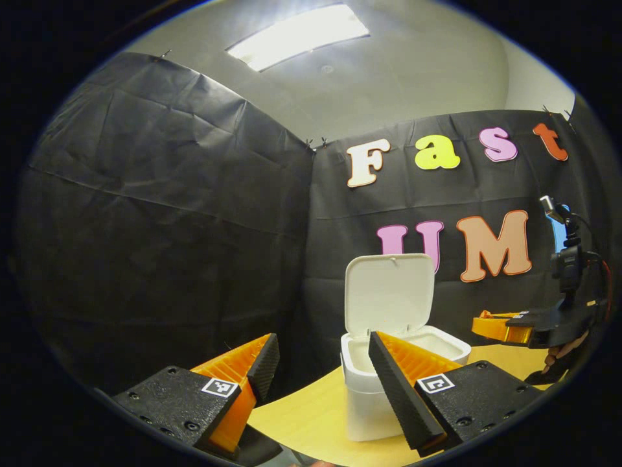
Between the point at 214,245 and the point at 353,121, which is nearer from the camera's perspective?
the point at 214,245

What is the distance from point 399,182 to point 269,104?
1.915 meters

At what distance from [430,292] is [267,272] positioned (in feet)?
2.070

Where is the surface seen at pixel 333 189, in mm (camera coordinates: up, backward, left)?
(291, -1168, -129)

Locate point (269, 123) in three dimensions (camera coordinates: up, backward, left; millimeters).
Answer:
(632, -891, 220)

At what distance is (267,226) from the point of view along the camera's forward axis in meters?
0.850

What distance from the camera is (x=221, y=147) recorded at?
63.4 cm

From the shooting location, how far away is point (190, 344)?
0.459 metres

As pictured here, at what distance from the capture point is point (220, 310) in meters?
0.583

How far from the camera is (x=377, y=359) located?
4.18 inches

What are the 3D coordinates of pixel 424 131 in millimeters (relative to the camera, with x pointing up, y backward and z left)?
(625, -854, -602)

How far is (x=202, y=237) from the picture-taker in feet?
1.848

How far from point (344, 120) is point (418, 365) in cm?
253.3

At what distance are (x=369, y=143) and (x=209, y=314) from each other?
122.7cm

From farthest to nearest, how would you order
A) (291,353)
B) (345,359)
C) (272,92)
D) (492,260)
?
(272,92) > (291,353) > (492,260) > (345,359)

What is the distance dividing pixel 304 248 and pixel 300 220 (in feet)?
0.590

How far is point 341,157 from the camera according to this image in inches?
46.09

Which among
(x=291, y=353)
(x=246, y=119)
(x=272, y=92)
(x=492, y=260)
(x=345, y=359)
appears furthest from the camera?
(x=272, y=92)

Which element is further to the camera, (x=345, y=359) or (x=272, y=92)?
(x=272, y=92)

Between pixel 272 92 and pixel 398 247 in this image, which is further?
pixel 272 92

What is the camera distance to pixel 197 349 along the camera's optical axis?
474mm

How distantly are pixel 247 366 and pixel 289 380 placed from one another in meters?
1.177

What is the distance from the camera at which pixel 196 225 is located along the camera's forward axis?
54.7 centimetres
